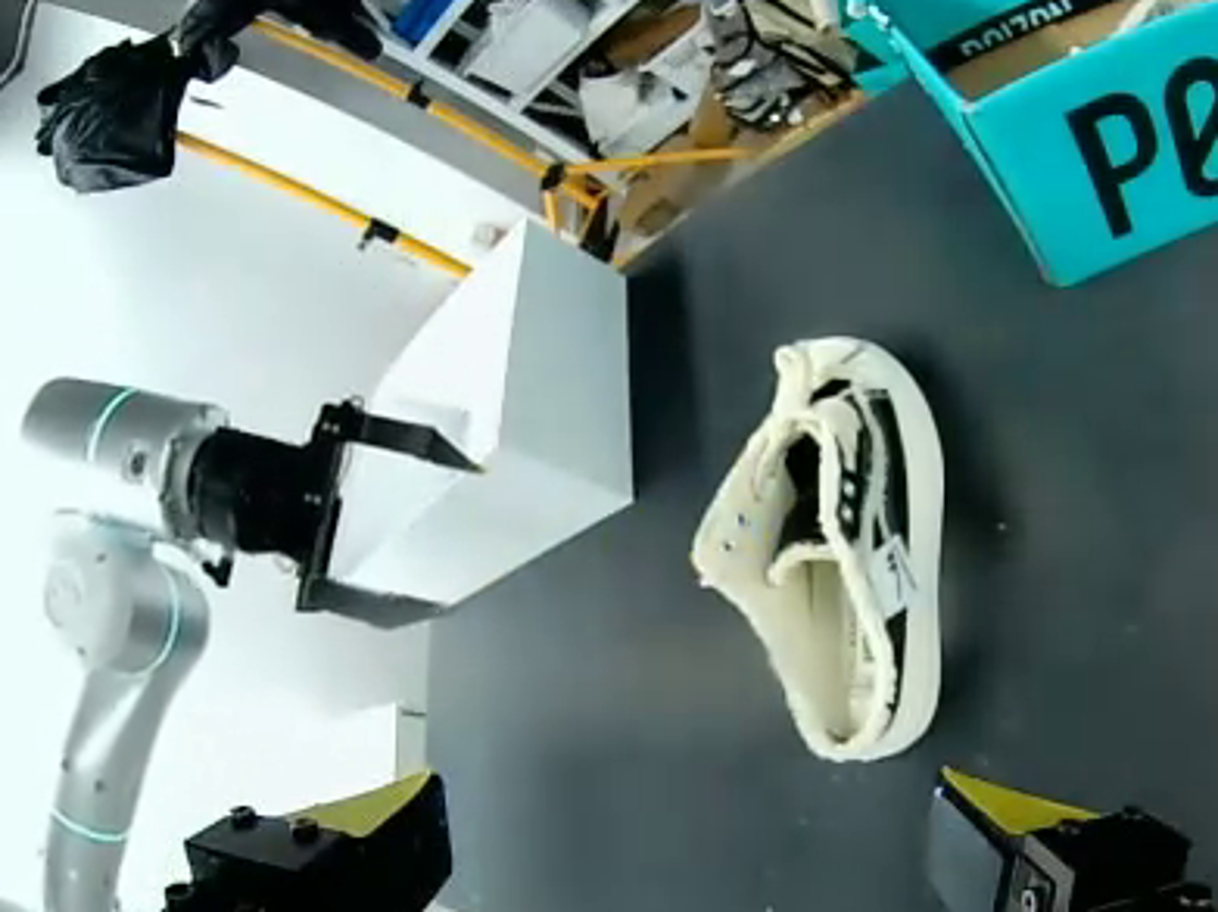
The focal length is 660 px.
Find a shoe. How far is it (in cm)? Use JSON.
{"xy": [836, 533], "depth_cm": 31.1}
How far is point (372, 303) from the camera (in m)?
1.75
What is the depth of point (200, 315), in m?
1.32
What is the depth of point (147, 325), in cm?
120.2
